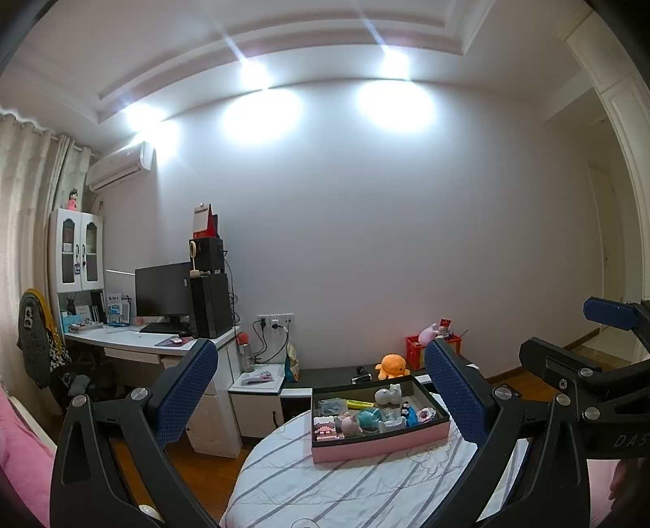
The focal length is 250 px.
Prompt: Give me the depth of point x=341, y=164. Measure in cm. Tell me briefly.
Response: The camera is 160 centimetres from point x=341, y=164.

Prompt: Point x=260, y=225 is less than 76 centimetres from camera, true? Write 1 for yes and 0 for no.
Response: 0

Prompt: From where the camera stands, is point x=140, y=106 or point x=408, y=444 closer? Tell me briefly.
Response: The closer one is point x=408, y=444.

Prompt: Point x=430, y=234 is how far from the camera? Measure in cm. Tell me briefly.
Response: It's about 157 centimetres away.

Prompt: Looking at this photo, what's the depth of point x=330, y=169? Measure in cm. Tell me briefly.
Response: Depth: 160 centimetres.

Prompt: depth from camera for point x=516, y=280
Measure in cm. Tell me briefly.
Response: Point x=516, y=280 sits about 153 centimetres away.

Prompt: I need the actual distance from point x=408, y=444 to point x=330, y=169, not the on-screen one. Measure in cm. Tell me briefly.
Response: Just about 159 centimetres.

